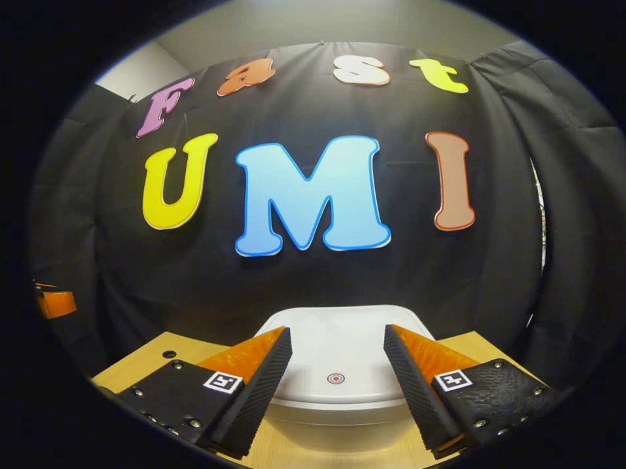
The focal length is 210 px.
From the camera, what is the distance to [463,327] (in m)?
0.460

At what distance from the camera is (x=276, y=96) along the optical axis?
18.80 inches

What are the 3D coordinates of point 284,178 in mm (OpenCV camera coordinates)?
(-65, -141, 450)

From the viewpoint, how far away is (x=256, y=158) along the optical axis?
1.511 ft

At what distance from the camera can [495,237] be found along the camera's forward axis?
0.421 m

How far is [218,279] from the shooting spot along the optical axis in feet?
1.640

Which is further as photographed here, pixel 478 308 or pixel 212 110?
pixel 212 110

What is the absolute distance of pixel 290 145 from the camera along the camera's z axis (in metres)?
0.459

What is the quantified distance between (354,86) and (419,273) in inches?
24.45

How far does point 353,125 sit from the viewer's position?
446 mm

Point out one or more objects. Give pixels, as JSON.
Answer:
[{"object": "bin", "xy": [335, 365]}]

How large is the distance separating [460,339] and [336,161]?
67.6 centimetres

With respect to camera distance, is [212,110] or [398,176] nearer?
[398,176]

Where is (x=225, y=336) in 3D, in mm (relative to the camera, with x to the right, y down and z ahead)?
(-278, 349, 530)

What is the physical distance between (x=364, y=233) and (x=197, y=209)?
0.432 m

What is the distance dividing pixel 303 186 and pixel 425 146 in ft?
1.075

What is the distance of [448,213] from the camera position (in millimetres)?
434
